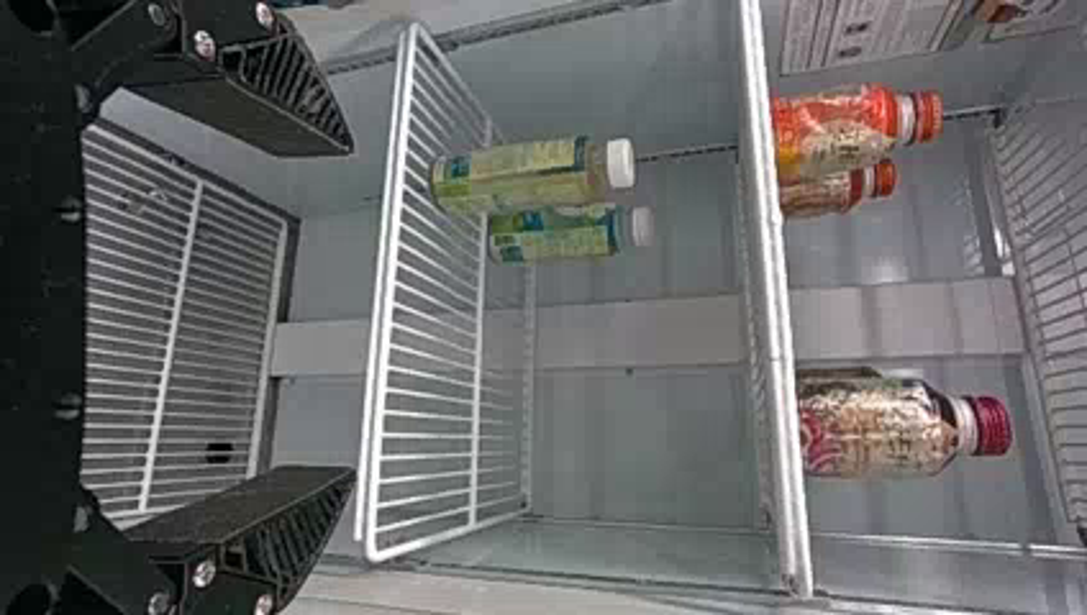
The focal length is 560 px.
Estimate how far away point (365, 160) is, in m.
0.75
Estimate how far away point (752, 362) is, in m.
0.65
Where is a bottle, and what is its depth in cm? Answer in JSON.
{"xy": [565, 172], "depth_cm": 46.6}
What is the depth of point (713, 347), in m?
0.69
